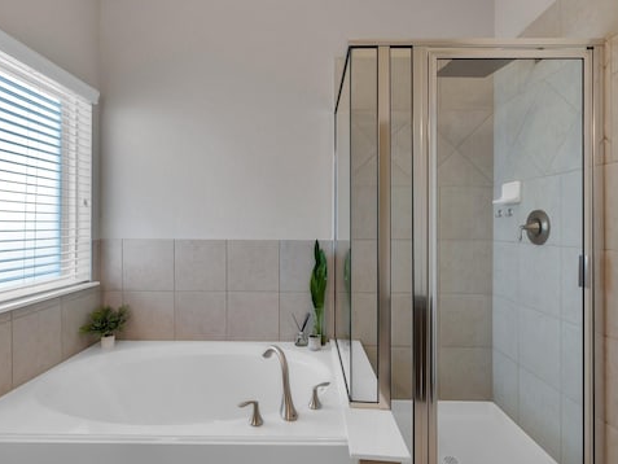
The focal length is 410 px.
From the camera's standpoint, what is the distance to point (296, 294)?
7.61ft

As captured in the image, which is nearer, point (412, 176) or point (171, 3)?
point (412, 176)

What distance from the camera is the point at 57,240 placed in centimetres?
199

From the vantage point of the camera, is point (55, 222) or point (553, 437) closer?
point (553, 437)

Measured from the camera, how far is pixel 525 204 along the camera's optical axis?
1.49 meters

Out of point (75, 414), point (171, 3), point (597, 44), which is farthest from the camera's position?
point (171, 3)

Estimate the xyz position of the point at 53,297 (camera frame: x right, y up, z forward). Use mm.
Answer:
(-1154, -295, 1843)

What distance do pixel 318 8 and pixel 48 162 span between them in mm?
1608

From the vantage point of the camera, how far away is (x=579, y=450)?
1490mm

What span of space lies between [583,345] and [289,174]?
1.52 m

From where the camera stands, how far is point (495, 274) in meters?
1.50

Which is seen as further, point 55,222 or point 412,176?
point 55,222

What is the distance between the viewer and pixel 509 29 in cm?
212

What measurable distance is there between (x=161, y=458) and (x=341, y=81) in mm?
1774

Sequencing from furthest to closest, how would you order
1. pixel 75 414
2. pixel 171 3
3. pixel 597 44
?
pixel 171 3 → pixel 75 414 → pixel 597 44

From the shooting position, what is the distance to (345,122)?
74.8 inches

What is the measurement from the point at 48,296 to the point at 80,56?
123 cm

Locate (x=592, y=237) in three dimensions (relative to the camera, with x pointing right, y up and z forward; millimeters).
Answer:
(986, -19, 1476)

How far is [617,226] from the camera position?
4.62 feet

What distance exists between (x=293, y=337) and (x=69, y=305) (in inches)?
45.5

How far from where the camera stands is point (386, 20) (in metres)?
2.28

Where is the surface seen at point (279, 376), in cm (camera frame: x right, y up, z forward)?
(-15, -72, 209)

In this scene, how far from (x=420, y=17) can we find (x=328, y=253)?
139 cm
